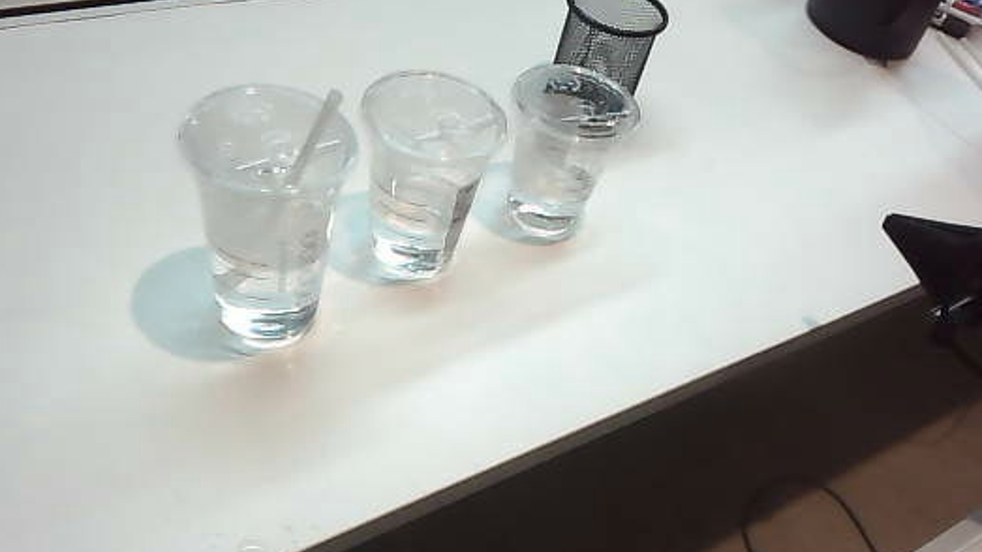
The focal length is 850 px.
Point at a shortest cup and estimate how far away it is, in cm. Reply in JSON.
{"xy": [577, 111], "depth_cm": 62.8}
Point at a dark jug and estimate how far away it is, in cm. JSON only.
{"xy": [874, 0], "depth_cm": 96.5}
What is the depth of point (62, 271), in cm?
57.7
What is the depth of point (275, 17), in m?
0.83
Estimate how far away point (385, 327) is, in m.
0.60
